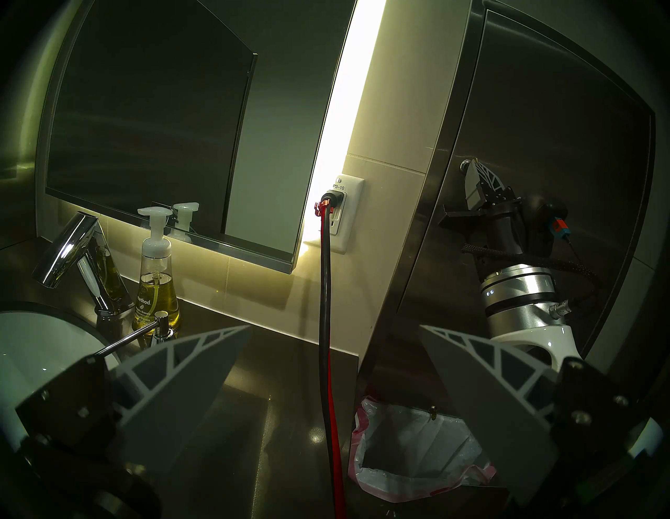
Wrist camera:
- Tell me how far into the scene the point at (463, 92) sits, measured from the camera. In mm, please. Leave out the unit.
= 323
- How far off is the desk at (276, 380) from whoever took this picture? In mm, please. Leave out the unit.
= 377
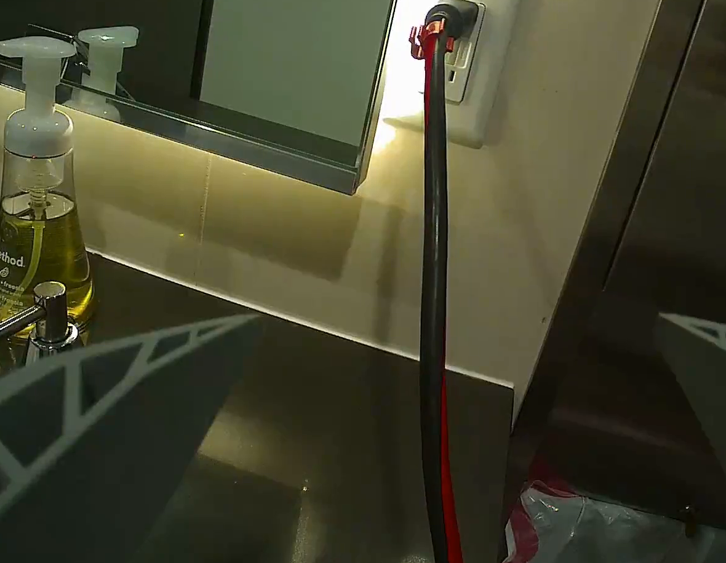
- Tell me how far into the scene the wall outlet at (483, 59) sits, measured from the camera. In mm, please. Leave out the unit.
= 367
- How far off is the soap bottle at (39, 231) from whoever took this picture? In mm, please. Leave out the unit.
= 414
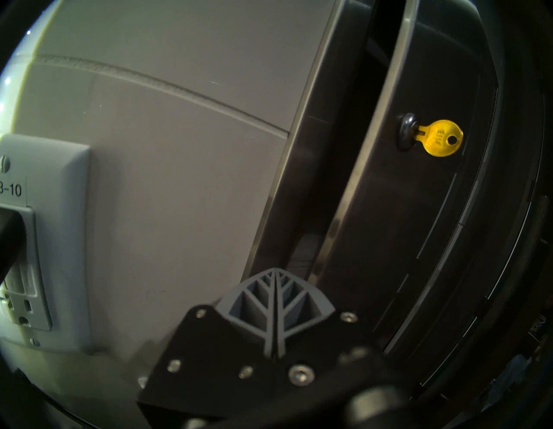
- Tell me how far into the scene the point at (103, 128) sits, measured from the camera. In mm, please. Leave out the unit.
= 69
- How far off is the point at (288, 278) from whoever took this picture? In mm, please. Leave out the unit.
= 112
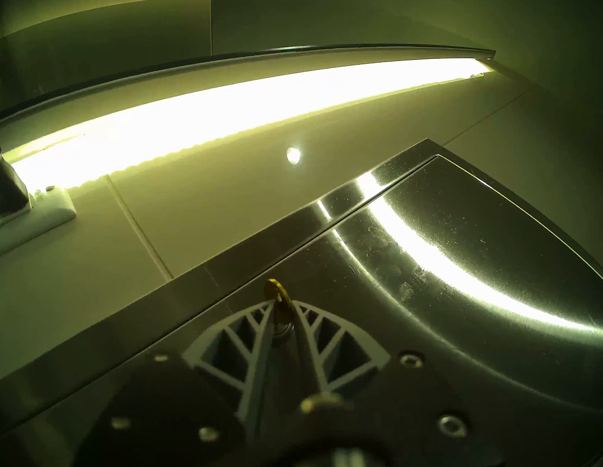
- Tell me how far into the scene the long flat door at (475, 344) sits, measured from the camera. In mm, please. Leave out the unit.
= 142
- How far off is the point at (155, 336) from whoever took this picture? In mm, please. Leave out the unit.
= 119
